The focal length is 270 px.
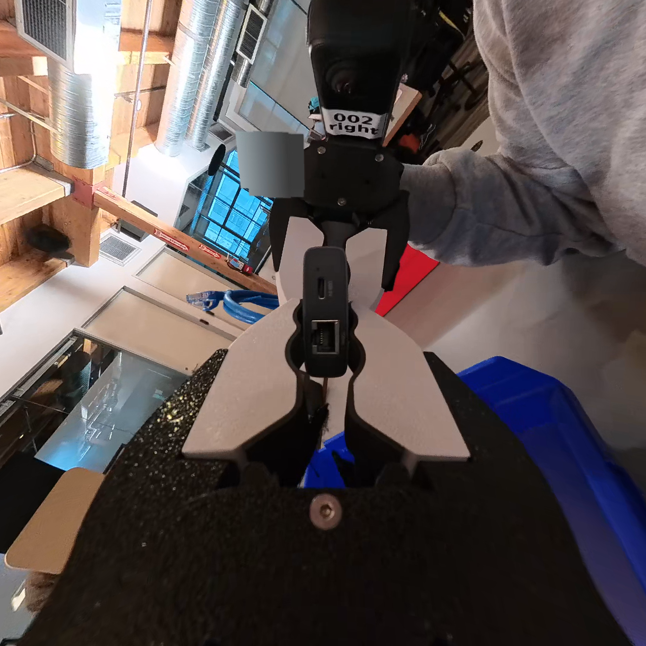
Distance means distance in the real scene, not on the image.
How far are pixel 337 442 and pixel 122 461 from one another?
320mm

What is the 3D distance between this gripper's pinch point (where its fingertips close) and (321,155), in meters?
0.116

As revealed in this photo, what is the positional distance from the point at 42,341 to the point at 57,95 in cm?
264.0

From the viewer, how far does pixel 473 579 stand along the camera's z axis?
0.137 feet

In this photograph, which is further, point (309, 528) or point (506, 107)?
point (506, 107)

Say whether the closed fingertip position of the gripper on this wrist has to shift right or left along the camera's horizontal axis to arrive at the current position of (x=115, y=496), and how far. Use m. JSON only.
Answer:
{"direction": "left", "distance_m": 0.042}

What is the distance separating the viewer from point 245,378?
0.272 ft

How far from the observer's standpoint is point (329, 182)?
0.604ft

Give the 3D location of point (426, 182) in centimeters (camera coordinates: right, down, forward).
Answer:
(9.4, -12.8, 24.6)

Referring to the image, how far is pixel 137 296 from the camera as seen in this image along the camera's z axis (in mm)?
4272

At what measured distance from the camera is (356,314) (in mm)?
114

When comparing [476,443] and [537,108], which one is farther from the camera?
[537,108]

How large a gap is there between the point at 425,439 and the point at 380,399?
0.049ft

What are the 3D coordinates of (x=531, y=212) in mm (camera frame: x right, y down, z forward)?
(199, -106, 258)

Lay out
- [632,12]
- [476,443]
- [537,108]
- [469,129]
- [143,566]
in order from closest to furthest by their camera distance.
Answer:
[143,566] → [476,443] → [632,12] → [537,108] → [469,129]

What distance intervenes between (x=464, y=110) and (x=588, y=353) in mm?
3173

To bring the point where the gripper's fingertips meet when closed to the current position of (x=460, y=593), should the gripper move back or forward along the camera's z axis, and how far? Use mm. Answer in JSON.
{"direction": "back", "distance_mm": 103}

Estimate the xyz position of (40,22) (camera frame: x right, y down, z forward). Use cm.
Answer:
(-179.1, -190.8, 171.8)

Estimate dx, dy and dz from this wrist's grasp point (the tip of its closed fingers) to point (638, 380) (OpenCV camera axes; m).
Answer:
(0.249, 0.055, 0.071)

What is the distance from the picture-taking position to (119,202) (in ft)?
11.016

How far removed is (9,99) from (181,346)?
3.057 m

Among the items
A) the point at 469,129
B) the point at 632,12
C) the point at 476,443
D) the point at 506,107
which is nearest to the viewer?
the point at 476,443

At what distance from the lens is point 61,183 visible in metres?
3.022

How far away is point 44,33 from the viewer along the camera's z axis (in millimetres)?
1753

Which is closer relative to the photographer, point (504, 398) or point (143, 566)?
point (143, 566)

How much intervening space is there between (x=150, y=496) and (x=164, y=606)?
0.067 feet

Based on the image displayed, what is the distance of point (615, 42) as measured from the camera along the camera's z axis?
0.148 metres
